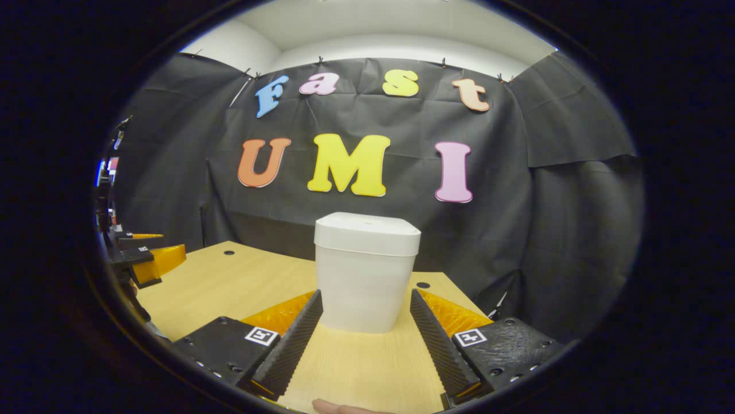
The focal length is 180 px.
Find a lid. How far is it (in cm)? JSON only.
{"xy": [367, 233], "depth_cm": 31.3}
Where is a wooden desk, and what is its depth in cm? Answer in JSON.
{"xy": [229, 287], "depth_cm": 41.9}
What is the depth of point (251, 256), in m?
0.702
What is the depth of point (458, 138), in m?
0.712
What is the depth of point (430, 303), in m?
0.119
